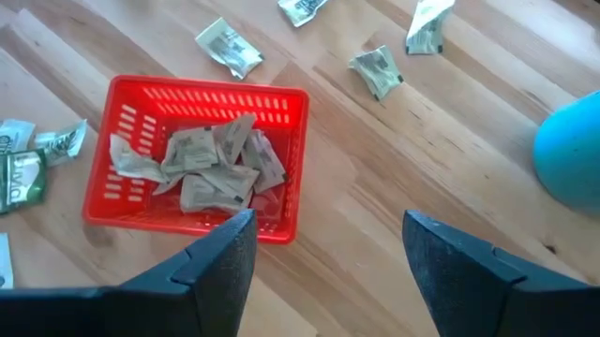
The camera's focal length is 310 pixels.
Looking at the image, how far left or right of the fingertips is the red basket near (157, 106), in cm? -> left: 14 centimeters
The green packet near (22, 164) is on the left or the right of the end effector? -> left
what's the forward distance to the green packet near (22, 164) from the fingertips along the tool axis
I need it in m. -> 0.16 meters
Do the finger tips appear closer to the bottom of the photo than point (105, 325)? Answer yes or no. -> no
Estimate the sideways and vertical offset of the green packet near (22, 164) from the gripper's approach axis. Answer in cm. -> left: 27 centimeters; down: 4 centimeters
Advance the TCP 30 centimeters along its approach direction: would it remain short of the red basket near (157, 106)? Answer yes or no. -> no
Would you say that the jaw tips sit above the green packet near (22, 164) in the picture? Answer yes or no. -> no
